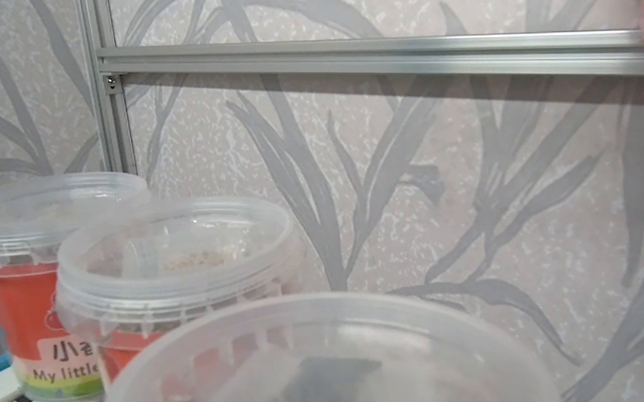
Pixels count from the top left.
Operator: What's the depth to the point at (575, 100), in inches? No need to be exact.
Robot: Roughly 17 in.
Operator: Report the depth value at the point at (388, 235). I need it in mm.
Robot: About 555 mm from the camera.
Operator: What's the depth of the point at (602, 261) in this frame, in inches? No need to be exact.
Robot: The camera is 17 in from the point at (602, 261).
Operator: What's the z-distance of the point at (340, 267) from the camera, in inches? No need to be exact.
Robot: Estimated at 24 in.
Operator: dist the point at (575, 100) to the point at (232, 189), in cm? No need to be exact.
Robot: 43 cm or so.
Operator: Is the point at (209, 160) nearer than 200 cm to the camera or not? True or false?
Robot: true
